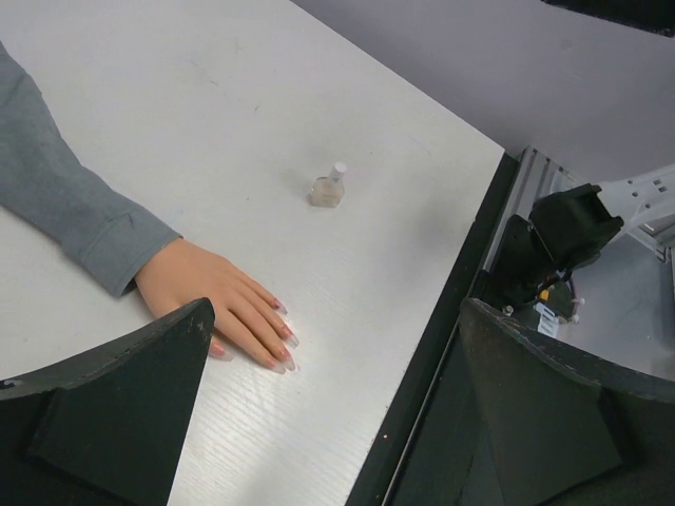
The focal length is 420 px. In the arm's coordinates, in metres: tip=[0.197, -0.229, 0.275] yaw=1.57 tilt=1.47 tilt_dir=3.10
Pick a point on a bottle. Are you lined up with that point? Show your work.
Bottle: at (327, 194)
Spot straight below the gripper: (233, 435)
Offset right in the image ≈ 0.075 m
Offset up in the image ≈ 0.285 m
Image right, in the arm's axes = (cos(yaw), sin(yaw)) = (cos(1.57), sin(1.57)) = (0.001, 1.000)
Image up, in the arm's axes = (-sin(yaw), cos(yaw)) = (-1.000, 0.001)
Move = offset right * image right + offset up * image up = 0.075 * (0.001, 1.000) + 0.285 * (-1.000, 0.001) = (-0.285, 0.075) m
Goal = tip + move = (0.197, -0.229) + (-0.285, 0.075) = (-0.088, -0.154) m
Length of the move = sqrt((-0.285)^2 + 0.075^2) = 0.295 m
Lined up (within 0.02 m)? 0.295 >= 0.02, so no
